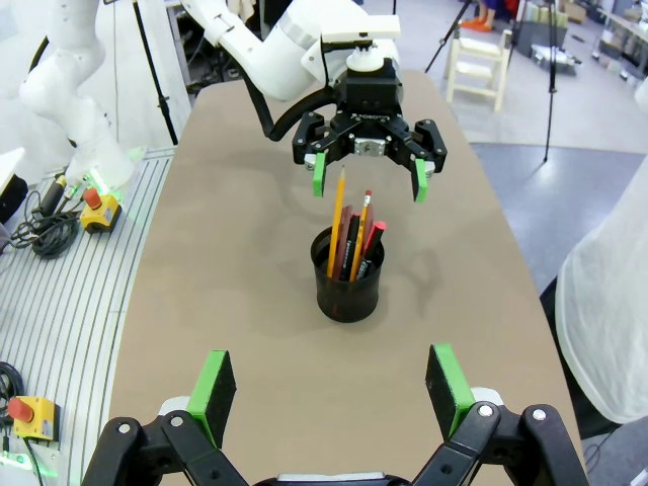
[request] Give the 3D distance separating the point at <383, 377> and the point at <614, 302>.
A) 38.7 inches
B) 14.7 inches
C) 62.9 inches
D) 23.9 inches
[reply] B
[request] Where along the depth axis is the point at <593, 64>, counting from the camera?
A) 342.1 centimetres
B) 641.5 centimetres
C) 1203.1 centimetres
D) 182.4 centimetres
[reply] A
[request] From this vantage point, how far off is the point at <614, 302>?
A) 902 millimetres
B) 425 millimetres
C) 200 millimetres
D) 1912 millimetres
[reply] B
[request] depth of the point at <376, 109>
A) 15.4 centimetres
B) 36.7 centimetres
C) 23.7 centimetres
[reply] B
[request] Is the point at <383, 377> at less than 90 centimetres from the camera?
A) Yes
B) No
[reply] A
